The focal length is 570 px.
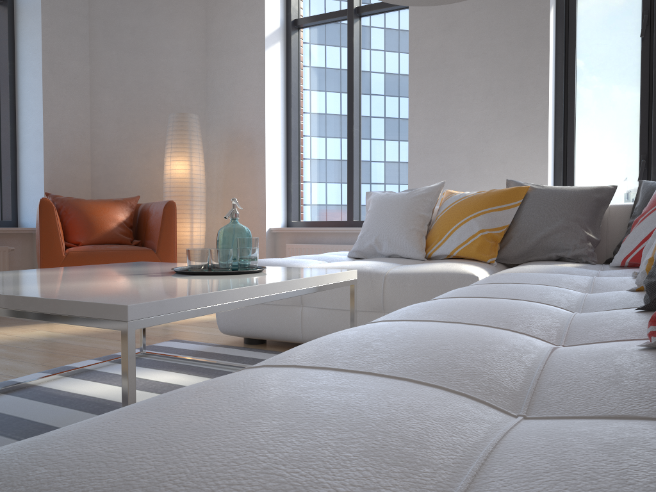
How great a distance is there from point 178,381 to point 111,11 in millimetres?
3996

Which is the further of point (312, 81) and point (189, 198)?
point (312, 81)

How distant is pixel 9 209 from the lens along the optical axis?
15.3 feet

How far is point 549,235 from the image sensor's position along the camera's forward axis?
108 inches

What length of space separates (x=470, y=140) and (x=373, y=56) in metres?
1.37

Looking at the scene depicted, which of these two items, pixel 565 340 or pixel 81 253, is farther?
pixel 81 253

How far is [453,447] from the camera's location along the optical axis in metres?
0.46

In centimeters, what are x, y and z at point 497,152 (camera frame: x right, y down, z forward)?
(120, -66, 401)

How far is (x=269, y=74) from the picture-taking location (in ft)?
16.3

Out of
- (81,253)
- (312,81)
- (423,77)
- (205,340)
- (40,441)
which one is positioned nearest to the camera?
(40,441)

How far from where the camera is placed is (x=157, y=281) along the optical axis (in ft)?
5.38

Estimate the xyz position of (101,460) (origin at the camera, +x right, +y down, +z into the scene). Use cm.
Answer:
(-16, 15, 40)

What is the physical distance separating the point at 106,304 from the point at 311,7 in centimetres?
465

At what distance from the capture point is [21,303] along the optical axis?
1.30 metres

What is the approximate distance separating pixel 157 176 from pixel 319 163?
1.46 meters

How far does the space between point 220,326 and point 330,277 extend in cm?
116

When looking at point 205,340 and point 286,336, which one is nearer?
point 286,336

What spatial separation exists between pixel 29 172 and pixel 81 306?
13.1 feet

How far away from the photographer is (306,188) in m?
5.27

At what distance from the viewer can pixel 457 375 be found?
688 millimetres

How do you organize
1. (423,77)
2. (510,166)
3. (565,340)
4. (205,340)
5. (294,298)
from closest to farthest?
(565,340), (294,298), (205,340), (510,166), (423,77)

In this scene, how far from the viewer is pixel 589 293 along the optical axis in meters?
1.72

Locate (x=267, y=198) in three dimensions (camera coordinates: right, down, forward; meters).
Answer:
(-0.53, -0.42, 4.95)
